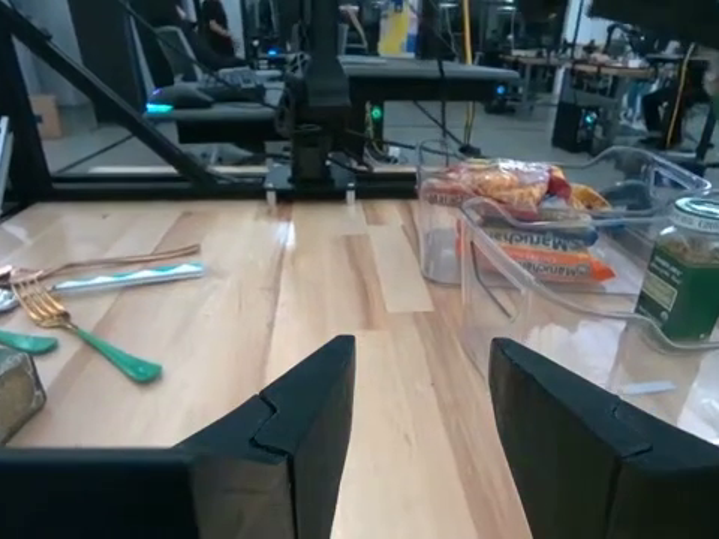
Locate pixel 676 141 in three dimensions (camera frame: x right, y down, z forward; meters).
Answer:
(2.227, -0.901, 3.286)

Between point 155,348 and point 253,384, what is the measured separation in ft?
0.283

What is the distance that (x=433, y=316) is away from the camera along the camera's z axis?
1.306 ft

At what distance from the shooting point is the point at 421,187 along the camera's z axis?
464mm

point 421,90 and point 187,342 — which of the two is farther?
point 421,90

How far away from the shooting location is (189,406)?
12.09 inches

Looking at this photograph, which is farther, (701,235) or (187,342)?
(187,342)

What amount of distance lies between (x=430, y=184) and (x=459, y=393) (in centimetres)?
21.0

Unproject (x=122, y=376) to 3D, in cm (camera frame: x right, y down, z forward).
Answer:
(-15.9, 7.2, 33.4)

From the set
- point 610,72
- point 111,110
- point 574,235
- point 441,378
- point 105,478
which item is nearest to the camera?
point 105,478

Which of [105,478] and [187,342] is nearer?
[105,478]

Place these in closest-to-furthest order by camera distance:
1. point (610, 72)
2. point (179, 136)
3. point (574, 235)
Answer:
point (574, 235), point (179, 136), point (610, 72)

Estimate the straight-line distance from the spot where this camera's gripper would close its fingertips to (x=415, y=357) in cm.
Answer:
24.7

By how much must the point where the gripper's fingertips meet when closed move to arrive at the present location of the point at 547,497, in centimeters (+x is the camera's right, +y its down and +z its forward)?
(1.4, 1.8, -3.2)

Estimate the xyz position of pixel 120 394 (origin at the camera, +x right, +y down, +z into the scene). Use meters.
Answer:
(-0.152, 0.080, 0.317)

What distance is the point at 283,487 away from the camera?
5.7 cm

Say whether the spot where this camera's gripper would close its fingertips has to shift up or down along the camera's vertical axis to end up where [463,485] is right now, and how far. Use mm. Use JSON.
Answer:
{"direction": "down", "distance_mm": 94}

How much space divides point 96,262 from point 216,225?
0.437 ft

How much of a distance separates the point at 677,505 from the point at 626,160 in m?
0.531

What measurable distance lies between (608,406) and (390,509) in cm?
19.7

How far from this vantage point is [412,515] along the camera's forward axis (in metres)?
0.235

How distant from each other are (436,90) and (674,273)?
29.34 inches

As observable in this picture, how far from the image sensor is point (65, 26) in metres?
3.868

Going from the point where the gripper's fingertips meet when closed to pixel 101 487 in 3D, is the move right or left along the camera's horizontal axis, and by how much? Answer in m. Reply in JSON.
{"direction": "left", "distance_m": 0.035}

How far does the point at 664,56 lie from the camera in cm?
321.1

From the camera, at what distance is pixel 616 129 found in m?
3.502

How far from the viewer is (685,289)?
0.308 meters
